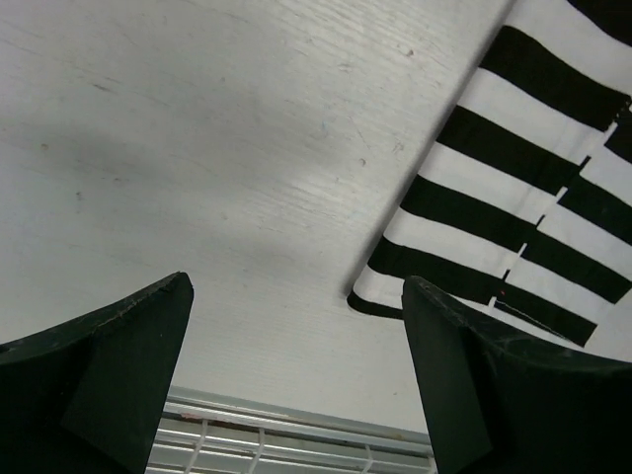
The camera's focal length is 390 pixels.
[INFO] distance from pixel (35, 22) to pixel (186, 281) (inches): 4.9
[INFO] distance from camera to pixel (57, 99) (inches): 6.8
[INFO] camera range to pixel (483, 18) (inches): 7.0
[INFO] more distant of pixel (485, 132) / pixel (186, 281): pixel (485, 132)
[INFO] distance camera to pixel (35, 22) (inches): 6.2
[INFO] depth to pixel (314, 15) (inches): 6.6
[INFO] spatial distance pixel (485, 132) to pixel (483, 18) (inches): 2.1
